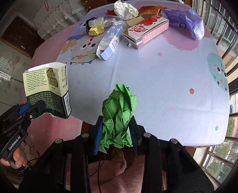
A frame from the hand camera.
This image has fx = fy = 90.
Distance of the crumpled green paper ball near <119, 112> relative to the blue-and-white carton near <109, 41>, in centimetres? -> Straight line: 18.9 centimetres.
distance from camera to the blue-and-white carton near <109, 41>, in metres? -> Roughly 0.209 metres.
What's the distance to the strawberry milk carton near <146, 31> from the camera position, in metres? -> 0.175 metres.
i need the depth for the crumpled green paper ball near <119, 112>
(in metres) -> Somewhere near 0.103 metres.
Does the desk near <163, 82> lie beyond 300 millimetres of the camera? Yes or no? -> no
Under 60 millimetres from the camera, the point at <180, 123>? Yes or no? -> no
